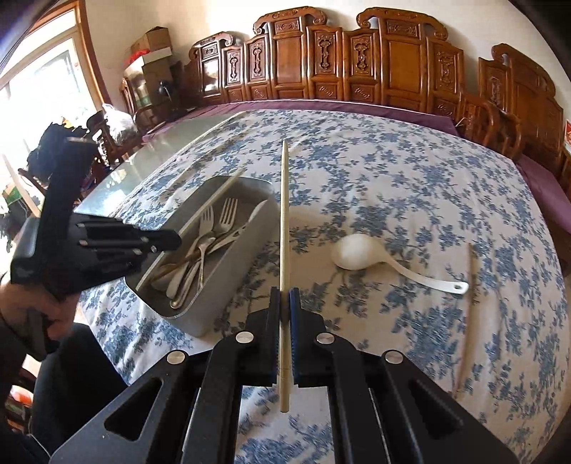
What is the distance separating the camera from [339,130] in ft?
1.616

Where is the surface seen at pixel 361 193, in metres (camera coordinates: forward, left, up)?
(0.323, -0.121, 0.074)

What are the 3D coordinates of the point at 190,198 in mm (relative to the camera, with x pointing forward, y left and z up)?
(294, 136, 61)

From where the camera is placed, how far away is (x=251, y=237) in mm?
245

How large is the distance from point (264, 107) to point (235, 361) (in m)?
1.359

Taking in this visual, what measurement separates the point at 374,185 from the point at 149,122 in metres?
1.837

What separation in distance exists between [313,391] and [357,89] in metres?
1.349

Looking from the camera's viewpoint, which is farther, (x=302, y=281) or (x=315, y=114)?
(x=315, y=114)

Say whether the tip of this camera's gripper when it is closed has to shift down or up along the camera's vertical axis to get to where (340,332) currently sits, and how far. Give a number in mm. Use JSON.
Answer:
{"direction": "down", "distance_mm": 53}

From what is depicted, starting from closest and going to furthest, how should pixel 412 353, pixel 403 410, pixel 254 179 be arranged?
pixel 403 410, pixel 412 353, pixel 254 179

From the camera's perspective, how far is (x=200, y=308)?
19.2cm

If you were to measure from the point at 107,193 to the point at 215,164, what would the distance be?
0.406m

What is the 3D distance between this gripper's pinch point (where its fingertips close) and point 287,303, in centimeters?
1.3

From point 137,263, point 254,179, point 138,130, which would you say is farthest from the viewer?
point 138,130

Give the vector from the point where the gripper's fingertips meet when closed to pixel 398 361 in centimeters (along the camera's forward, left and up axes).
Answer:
(-6.8, -3.9, -0.6)

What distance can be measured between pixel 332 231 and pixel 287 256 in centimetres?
15.8

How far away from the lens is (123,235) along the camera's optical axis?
0.180m

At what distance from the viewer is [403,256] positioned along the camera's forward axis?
239mm

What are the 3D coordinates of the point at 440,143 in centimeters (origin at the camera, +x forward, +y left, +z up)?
(41.5, -40.1, 24.9)

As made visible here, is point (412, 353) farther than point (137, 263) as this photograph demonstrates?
Yes

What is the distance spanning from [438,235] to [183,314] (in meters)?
0.320

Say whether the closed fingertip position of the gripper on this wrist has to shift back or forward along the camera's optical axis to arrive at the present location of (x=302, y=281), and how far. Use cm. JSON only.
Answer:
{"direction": "forward", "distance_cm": 11.2}

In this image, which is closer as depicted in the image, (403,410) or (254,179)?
(403,410)

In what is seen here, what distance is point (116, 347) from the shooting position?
0.672ft

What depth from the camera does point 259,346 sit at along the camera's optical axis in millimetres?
77

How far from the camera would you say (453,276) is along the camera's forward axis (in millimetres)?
207

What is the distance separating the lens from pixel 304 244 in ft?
0.903
